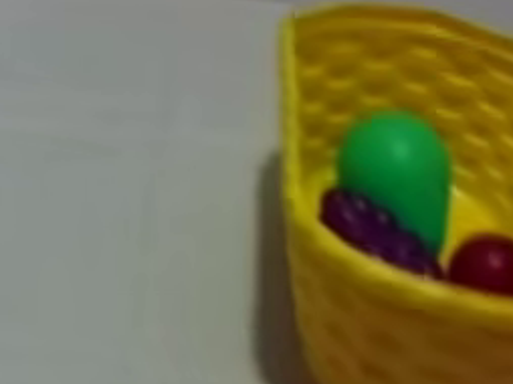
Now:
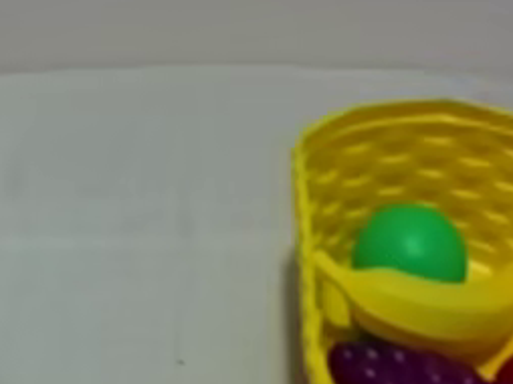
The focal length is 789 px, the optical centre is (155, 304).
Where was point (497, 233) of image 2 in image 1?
[478, 159]
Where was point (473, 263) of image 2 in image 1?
[454, 189]
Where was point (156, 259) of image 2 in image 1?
[132, 148]
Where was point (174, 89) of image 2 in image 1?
[164, 7]
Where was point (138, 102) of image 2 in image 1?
[127, 14]
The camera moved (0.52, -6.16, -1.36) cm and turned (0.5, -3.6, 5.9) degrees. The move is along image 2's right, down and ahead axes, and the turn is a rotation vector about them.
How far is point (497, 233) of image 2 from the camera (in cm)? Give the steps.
Same point in image 1: (478, 159)
Lens distortion: too large to triangulate
Depth by eye ≈ 44.5 cm
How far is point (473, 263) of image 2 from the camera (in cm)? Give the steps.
Same point in image 1: (454, 189)
Lens distortion: too large to triangulate
Depth by eye ≈ 45.7 cm
